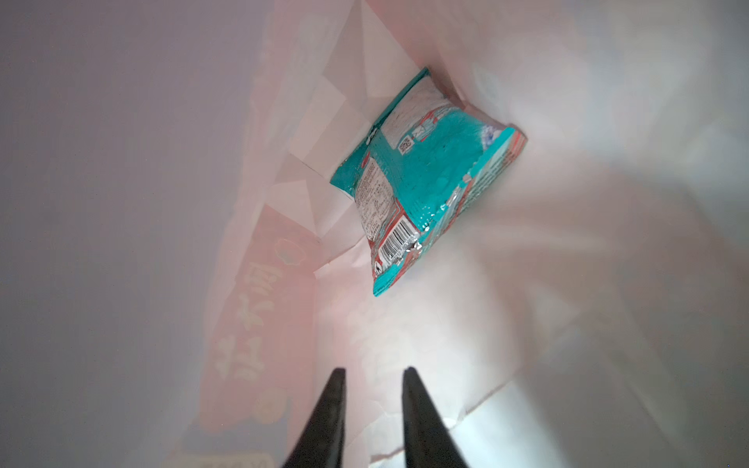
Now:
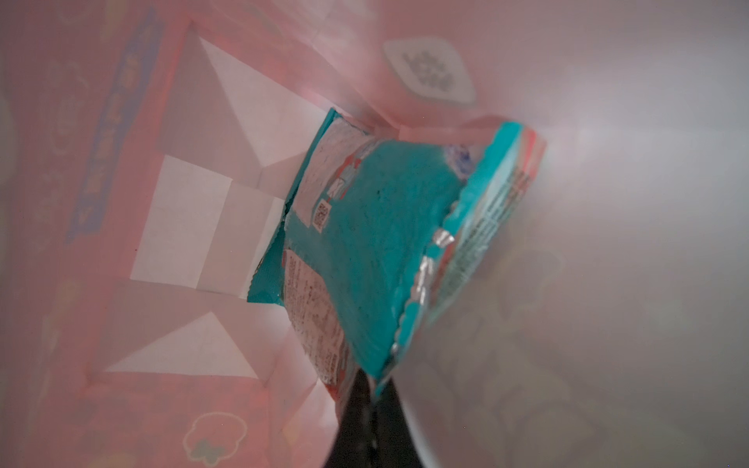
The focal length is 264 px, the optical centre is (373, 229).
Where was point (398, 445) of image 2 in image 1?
on the gripper
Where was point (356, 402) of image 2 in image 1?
on the gripper
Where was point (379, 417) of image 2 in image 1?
on the gripper
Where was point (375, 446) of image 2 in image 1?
on the gripper
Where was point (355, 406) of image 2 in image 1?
on the gripper
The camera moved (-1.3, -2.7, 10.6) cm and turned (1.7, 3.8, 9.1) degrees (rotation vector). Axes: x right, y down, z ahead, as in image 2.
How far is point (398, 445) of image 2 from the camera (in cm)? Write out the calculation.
In image 1: it moves with the camera, so can't triangulate
Depth ≈ 6.1 cm
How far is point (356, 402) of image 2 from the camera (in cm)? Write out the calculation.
In image 1: it moves with the camera, so can't triangulate
Depth ≈ 7.5 cm
